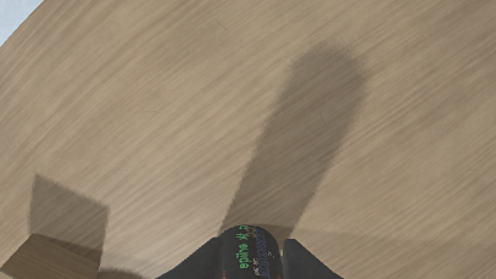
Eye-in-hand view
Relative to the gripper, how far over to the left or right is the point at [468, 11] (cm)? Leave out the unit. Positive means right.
+16.6
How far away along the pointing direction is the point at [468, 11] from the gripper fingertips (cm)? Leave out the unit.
15.5
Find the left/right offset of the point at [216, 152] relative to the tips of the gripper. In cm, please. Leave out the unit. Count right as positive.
-2.8
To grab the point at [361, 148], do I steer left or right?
right
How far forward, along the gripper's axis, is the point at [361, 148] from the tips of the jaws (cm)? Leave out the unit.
15.0
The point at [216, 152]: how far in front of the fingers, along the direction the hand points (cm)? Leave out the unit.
14.4
